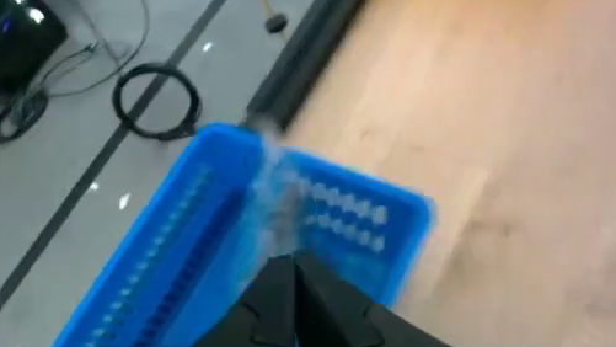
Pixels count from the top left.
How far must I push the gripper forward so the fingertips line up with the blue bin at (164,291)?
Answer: 7.2 centimeters
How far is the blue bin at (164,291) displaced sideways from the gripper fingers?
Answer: Left 5.3 centimeters
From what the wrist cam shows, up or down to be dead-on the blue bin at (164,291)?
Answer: Down
